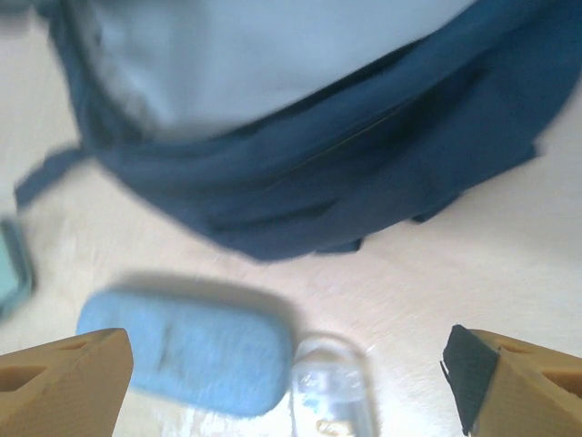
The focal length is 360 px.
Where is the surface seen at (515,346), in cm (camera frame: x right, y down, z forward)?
(5.1, 2.9, 8.0)

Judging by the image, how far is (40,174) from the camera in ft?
1.078

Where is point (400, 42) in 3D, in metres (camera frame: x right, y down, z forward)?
(0.050, -0.078, 0.160)

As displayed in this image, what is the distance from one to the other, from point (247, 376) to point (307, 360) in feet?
0.129

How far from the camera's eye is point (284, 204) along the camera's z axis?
18.8 cm

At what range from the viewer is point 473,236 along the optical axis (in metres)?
0.193

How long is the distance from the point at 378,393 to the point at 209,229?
0.440ft

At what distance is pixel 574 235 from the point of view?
0.577 feet

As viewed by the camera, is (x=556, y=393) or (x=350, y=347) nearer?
(x=556, y=393)

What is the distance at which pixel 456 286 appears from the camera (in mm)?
193

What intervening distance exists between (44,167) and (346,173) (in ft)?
0.980

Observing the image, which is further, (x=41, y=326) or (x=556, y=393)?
(x=41, y=326)

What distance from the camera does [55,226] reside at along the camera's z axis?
31.6 centimetres

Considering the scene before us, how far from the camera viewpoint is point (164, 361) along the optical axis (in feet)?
0.705

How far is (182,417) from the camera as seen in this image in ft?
0.813

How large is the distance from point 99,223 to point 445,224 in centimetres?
26.3

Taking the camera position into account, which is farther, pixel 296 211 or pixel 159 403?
pixel 159 403
